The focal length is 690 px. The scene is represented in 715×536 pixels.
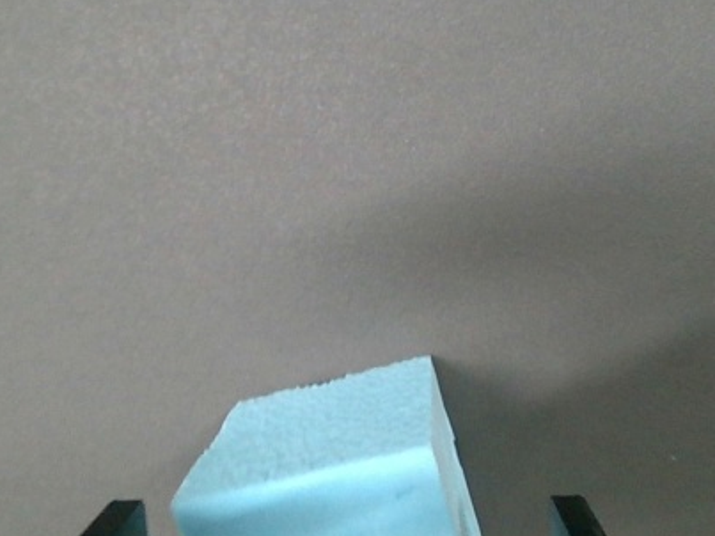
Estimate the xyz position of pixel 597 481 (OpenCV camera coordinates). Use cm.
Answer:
(7.0, 6.3, 19.6)

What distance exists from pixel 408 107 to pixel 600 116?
0.167ft

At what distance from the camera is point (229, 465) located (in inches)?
5.89

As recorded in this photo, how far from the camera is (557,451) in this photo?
0.642ft

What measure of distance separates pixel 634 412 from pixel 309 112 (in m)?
0.124

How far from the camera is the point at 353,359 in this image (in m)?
0.197

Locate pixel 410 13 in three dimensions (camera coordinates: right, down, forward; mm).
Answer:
(14, -66, 180)

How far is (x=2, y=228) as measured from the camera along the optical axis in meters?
0.202

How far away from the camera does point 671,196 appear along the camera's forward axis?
0.593ft

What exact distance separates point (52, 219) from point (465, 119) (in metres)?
0.119

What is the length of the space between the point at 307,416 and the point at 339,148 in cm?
7.2

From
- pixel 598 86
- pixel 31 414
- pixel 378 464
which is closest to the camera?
pixel 378 464

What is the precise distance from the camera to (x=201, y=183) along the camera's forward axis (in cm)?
19.3

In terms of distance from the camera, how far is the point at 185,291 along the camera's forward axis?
19.9cm

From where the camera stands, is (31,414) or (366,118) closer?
(366,118)

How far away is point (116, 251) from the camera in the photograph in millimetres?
199

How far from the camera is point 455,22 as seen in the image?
179 millimetres

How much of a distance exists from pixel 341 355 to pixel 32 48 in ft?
0.391

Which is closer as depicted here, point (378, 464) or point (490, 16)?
point (378, 464)

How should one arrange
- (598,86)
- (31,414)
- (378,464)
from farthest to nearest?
(31,414) > (598,86) > (378,464)

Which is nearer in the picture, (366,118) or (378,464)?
(378,464)

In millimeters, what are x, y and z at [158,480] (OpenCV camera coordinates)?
(-60, 64, 210)
